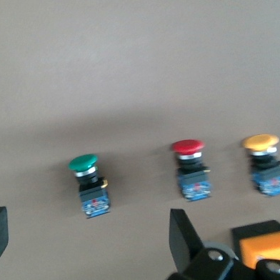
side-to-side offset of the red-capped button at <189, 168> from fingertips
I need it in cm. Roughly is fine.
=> right: 12 centimetres
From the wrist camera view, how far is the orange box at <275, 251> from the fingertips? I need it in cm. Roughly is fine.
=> 31 centimetres
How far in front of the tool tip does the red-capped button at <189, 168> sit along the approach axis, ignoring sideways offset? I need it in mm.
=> 204 millimetres
